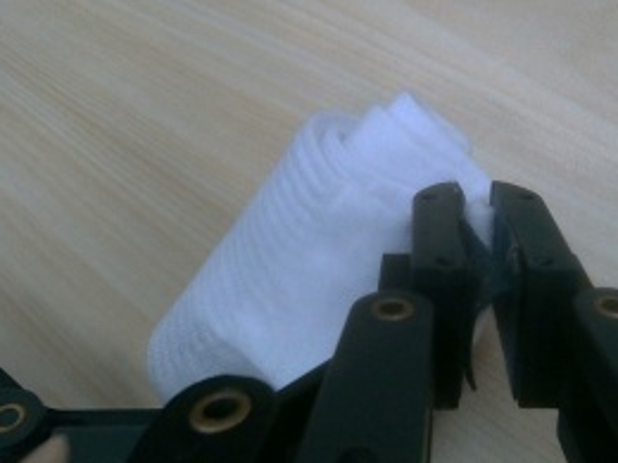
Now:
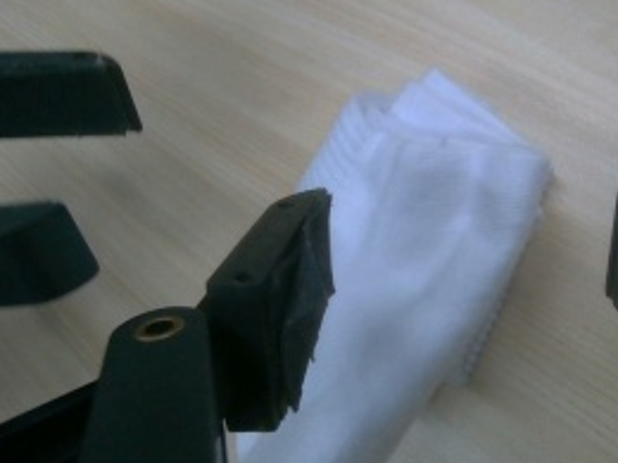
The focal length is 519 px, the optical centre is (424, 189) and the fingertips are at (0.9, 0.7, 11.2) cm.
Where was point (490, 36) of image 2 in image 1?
[450, 55]
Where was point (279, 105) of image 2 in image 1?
[218, 126]
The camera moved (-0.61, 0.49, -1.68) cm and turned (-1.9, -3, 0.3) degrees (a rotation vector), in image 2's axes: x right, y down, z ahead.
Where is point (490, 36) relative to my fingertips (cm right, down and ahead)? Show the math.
In image 1: (450, 55)
Lens distortion: small
With the camera's turn undone = (450, 55) rotated by (1.9, 3, -0.3) degrees = (477, 36)
Shift in x = 477 - 490 = -13 px
Pixels from centre = 477 - 424 = 53 px
Depth = (focal length * move right - pixels from centre * move ahead) / shift = (519 * (-0.61) - 53 * (-1.68)) / (-13) = (-316.59 - (-89.04)) / (-13) = -227.55 / (-13) = 17.5 cm
Right of the camera = (x - centre x) * depth / focal length = (490 - 424) * 17.5 / 519 = 2.2 cm
Down from the camera = (y - centre y) * depth / focal length = (36 - 189) * 17.5 / 519 = -5.2 cm
From the fingertips = (right, down, depth) - fingertips = (2.2, -5.2, 17.5) - (0.9, 0.7, 11.2) = (1.3, -5.9, 6.3) cm
Is that point where the fingertips would close? no
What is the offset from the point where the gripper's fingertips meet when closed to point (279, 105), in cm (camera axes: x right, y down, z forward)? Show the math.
In image 1: (218, 126)
Lens distortion: small
With the camera's turn undone = (218, 126) rotated by (1.9, 3, -0.3) degrees = (248, 111)
Shift in x = 248 - 279 = -31 px
Pixels from centre = 248 - 424 = -176 px
Depth = (focal length * move right - pixels from centre * move ahead) / shift = (519 * (-0.61) - (-176) * (-1.68)) / (-31) = (-316.59 - 295.68) / (-31) = -612.27 / (-31) = 19.8 cm
Right of the camera = (x - centre x) * depth / focal length = (279 - 424) * 19.8 / 519 = -5.5 cm
Down from the camera = (y - centre y) * depth / focal length = (105 - 189) * 19.8 / 519 = -3.2 cm
From the fingertips = (right, down, depth) - fingertips = (-5.5, -3.2, 19.8) - (0.9, 0.7, 11.2) = (-6.4, -3.9, 8.6) cm
Is that point where the fingertips would close? no
